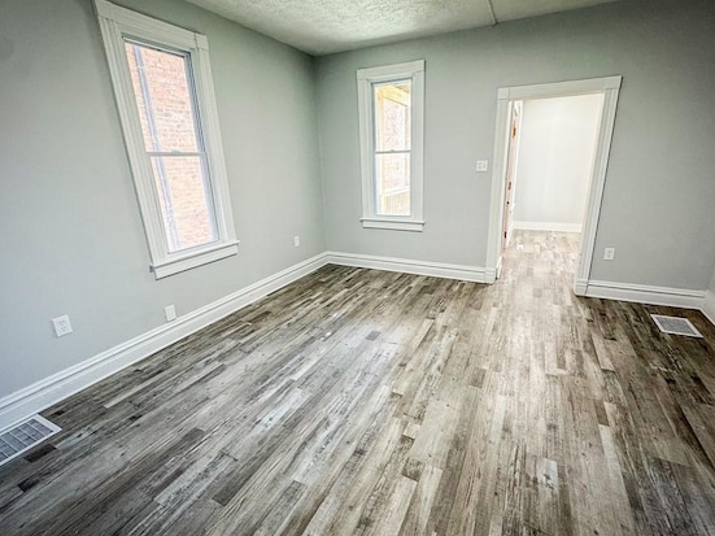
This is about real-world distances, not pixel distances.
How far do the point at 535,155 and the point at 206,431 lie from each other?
21.2 ft

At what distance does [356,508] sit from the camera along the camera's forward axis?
1405 mm

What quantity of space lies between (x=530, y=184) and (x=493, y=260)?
3.29m

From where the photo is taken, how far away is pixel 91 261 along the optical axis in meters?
2.25

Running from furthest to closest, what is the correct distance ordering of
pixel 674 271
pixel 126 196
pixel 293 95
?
pixel 293 95 > pixel 674 271 > pixel 126 196

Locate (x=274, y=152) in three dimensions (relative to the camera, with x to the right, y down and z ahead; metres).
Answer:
(-0.90, -1.27, 3.58)

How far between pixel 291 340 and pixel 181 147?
1845 millimetres

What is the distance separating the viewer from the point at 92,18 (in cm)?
208

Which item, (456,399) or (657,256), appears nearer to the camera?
(456,399)

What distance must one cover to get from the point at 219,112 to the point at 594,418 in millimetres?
3593

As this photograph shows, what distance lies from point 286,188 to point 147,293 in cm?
184

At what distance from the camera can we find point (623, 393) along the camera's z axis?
1.97 metres

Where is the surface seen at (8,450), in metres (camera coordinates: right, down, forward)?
(-1.83, 0.96, 1.82)

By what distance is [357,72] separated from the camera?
379cm

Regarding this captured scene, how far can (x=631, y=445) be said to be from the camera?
5.33 feet

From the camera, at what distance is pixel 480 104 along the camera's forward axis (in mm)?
3291

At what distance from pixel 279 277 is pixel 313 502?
8.79ft

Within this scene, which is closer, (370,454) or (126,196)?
(370,454)

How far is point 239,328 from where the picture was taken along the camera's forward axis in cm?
298

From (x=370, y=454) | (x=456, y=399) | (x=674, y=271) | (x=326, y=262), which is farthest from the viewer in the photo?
(x=326, y=262)

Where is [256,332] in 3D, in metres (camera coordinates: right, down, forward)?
(-0.87, 0.56, 2.89)

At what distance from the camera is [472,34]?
315 cm

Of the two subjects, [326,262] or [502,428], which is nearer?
[502,428]
